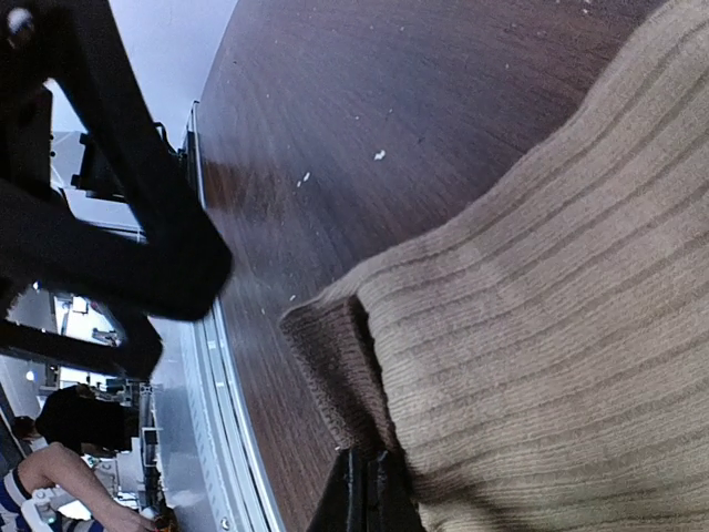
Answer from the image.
**Question:** Would a stick that only spans the distance from the camera to the tan sock located at x=532, y=334 be long enough to touch the brown cuff located at x=334, y=367 from the camera?
**Answer:** no

**Question:** Is this statement true or false: the tan sock located at x=532, y=334 is not to the left of the brown cuff located at x=334, y=367?
**Answer:** true

**Question:** Horizontally speaking, is the brown cuff located at x=334, y=367 between the tan sock located at x=532, y=334 and the left edge of the image?
**Answer:** yes

**Question:** If someone said the brown cuff located at x=334, y=367 is farther from the camera than the tan sock located at x=532, y=334, would they be right or wrong?
**Answer:** right

